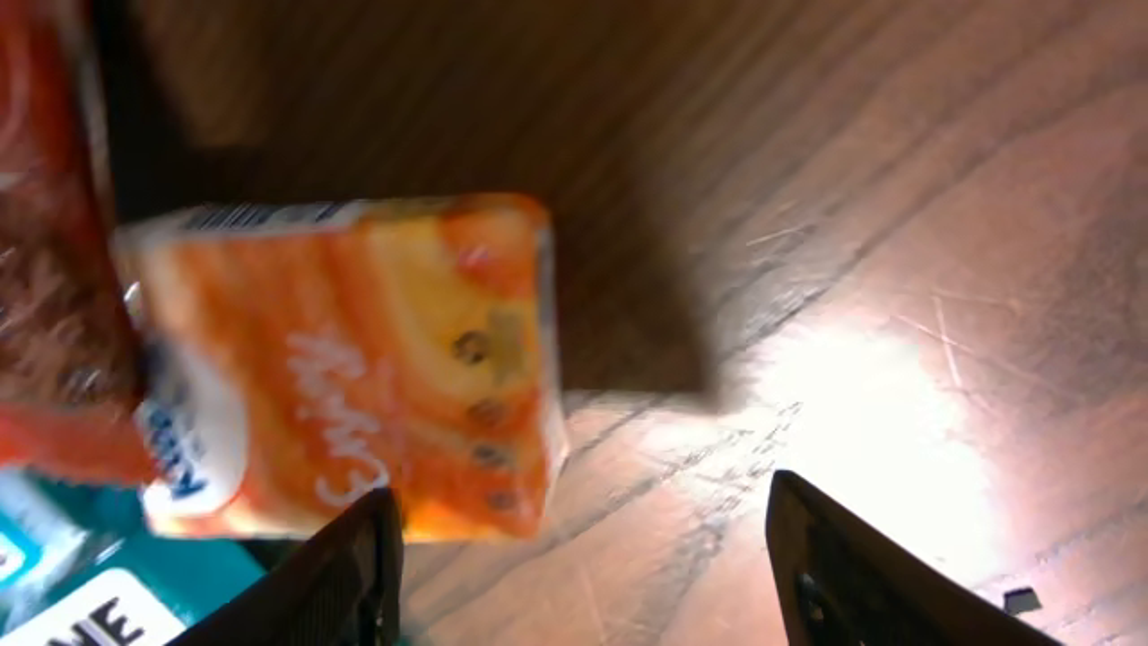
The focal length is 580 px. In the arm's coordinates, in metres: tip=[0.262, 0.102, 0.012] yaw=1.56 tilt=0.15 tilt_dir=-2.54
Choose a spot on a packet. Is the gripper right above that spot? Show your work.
Packet: at (352, 361)
Going straight down, the gripper lands at: (580, 449)
Error right in the picture ~ -0.033 m
Error up in the picture ~ 0.030 m
Picture right, in the arm's axes = (cos(yaw), sin(yaw)) = (cos(1.56), sin(1.56)) = (0.011, 1.000)
Picture up, in the arm's axes = (-sin(yaw), cos(yaw)) = (-1.000, 0.011)
Move = error right * picture right + error up * picture up = -0.033 * (0.011, 1.000) + 0.030 * (-1.000, 0.011) = (-0.030, -0.033) m
Goal = tip + move = (0.262, 0.102) + (-0.030, -0.033) = (0.232, 0.069) m
Distance to move = sqrt((-0.030)**2 + (-0.033)**2) = 0.045 m
Lined up (within 0.02 m)? 0.045 >= 0.02, so no
